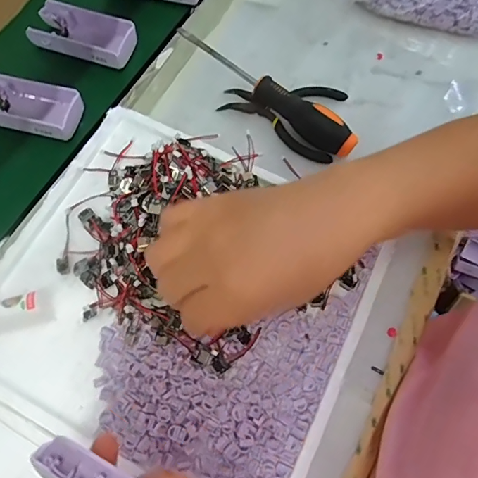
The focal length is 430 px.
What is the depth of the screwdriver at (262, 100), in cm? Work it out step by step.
Opposite edges: (177, 31), (346, 100)
Actual size across the view ≈ 17.1 cm
Size in the image = sqrt((346 - 177)^2 + (100 - 31)^2) = 183 px
Depth = focal length * actual size / size in the image = 430 * 17.1 / 183 = 40.2 cm
